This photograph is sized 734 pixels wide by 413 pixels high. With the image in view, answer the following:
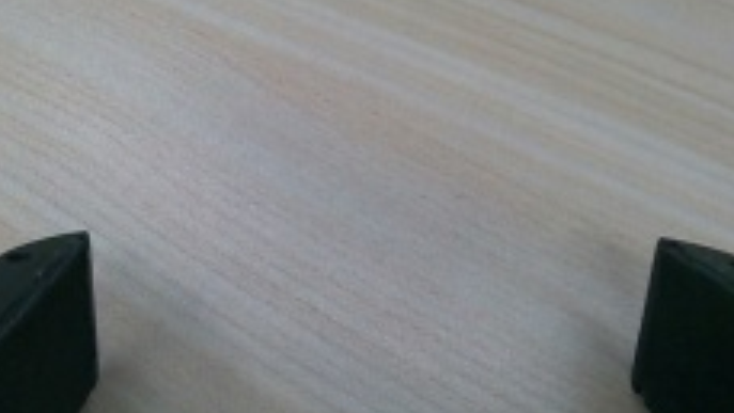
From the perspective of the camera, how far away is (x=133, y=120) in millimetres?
123

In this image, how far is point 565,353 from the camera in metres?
0.108

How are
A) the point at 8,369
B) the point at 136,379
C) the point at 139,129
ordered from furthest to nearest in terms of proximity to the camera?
the point at 139,129 > the point at 136,379 > the point at 8,369

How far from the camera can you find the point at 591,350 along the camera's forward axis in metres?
0.109

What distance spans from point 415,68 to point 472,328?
0.170 feet

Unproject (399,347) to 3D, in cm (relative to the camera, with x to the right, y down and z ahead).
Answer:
(0.5, 2.1, 10.6)

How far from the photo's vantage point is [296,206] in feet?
0.382

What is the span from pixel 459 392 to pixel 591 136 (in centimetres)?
5.4

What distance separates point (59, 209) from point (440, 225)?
0.064m

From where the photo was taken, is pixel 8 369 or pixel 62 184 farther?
pixel 62 184

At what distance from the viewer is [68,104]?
0.123 m

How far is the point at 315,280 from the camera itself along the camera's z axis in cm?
11.0

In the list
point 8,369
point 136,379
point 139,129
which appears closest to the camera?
point 8,369

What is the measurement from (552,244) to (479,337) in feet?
0.069

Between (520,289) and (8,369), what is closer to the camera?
(8,369)

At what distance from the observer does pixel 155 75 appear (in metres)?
0.128

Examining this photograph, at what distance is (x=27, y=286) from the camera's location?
70mm

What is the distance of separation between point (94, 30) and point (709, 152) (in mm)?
116

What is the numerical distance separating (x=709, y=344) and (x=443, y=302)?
4.1 centimetres

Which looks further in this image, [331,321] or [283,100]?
[283,100]

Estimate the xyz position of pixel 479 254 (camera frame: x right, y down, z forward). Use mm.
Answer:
(18, 8, 115)

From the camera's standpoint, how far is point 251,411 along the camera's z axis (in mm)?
99

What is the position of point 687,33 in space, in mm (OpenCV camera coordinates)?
(62, -34, 144)
